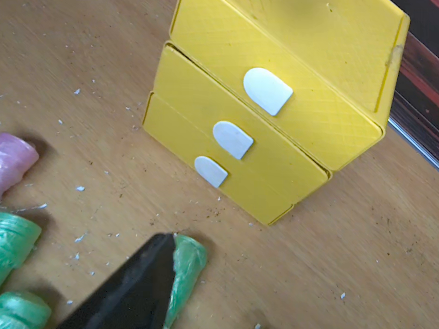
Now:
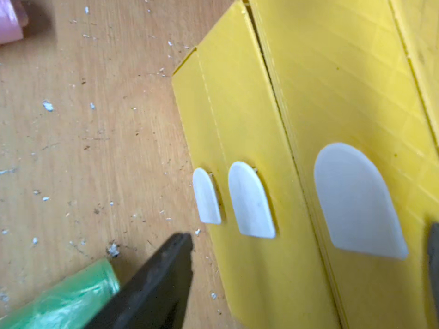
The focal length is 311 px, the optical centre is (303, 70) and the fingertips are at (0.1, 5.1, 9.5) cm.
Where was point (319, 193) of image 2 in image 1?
[256, 99]
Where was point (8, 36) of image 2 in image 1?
[32, 160]
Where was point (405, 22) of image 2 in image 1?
[242, 9]
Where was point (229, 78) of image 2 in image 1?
[185, 88]
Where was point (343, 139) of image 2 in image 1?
[248, 69]
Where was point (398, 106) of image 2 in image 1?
[258, 41]
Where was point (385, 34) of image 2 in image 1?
[237, 19]
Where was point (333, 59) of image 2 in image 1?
[224, 41]
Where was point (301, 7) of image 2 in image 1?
[201, 28]
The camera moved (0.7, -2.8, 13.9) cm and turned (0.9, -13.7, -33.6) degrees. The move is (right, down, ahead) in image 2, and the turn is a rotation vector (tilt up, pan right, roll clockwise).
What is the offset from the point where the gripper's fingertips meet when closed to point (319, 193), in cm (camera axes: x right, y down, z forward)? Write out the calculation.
In image 1: (256, 99)
Lens distortion: small
With the camera's turn undone = (256, 99) rotated by (-0.9, 13.7, 33.6) degrees = (317, 94)
Parallax in y = 94 - 193 = -99 px
Pixels from centre = 94 - 70 = 24 px
Depth = (focal length · move down - pixels from centre · move ahead) / parallax = (311 · (-2.8) - 24 · 13.9) / (-99) = (-870.8 - 333.6) / (-99) = -1204.4 / (-99) = 12.2 cm
Right of the camera ≈ 0.6 cm
Down from the camera ≈ 4.5 cm
Offset = (right, down, depth) - fingertips = (0.6, 4.5, 12.2) - (0.1, 5.1, 9.5) = (0.5, -0.6, 2.7) cm
Would closing now pinch that exact spot? no
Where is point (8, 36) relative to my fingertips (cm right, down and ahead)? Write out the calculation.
In image 1: (32, 160)
Lens distortion: small
With the camera's turn undone = (32, 160) rotated by (-0.9, 13.7, 33.6) degrees = (135, 30)
Parallax in x = 135 - 8 = 127 px
Pixels from centre = 135 - 303 = -168 px
Depth = (focal length · move right - pixels from centre · move ahead) / parallax = (311 · 0.7 - (-168) · 13.9) / 127 = (217.7 - (-2335.2)) / 127 = 2552.9 / 127 = 20.1 cm
Right of the camera ≈ -19.2 cm
Down from the camera ≈ -2.1 cm
Offset = (right, down, depth) - fingertips = (-19.2, -2.1, 20.1) - (0.1, 5.1, 9.5) = (-19.3, -7.2, 10.6) cm
Would closing now pinch that exact spot? no
